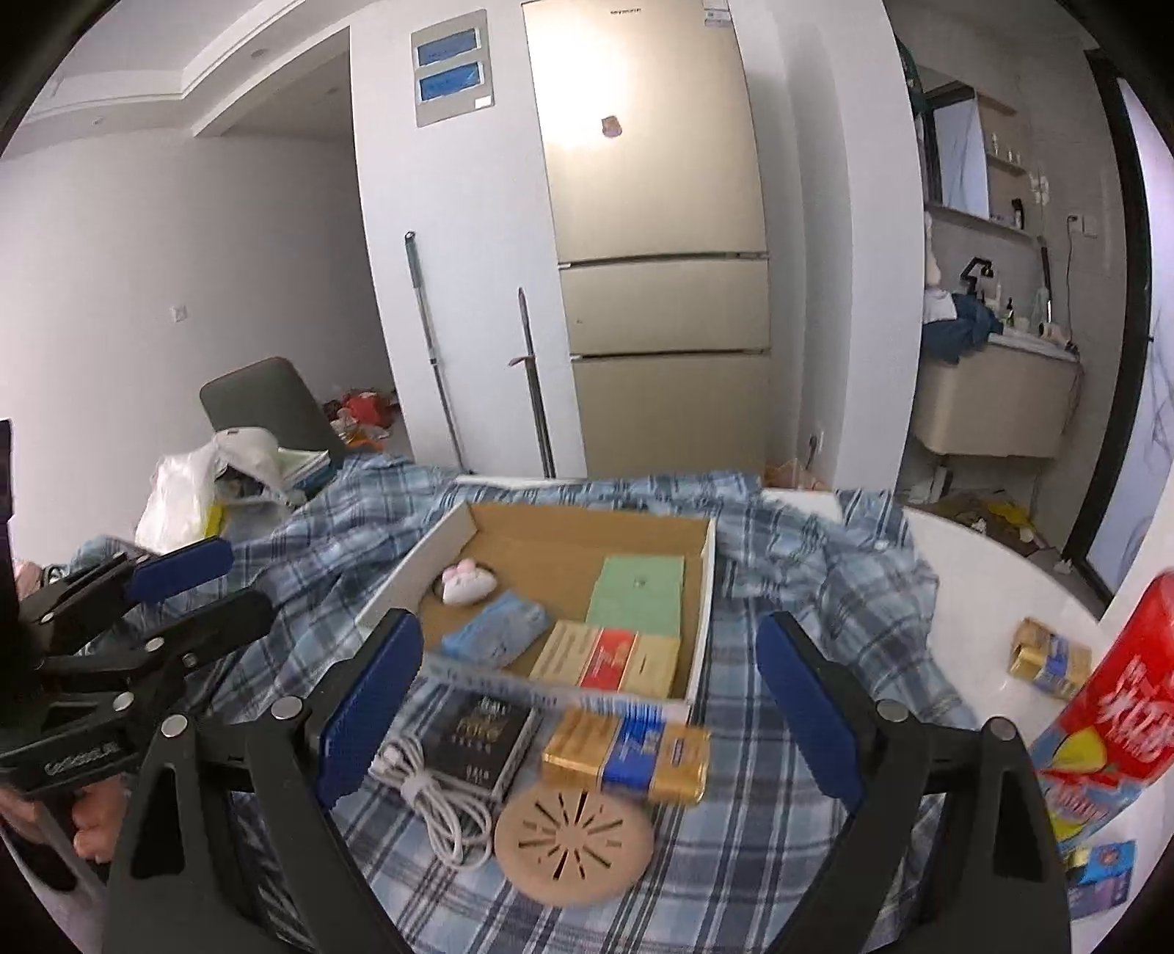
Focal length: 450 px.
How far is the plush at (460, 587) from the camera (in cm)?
37.1
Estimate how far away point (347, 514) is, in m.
0.468
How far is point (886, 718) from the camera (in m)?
0.062
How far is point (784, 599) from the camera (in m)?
0.332
